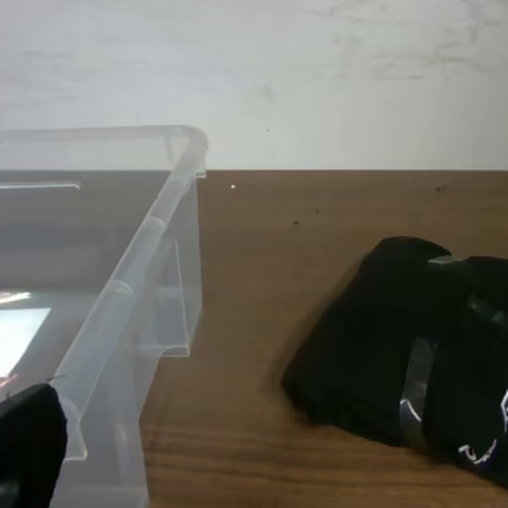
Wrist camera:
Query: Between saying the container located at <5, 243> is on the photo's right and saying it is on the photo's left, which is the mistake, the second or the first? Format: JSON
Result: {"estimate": "the first"}
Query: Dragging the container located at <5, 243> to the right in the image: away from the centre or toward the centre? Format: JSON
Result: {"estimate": "toward the centre"}
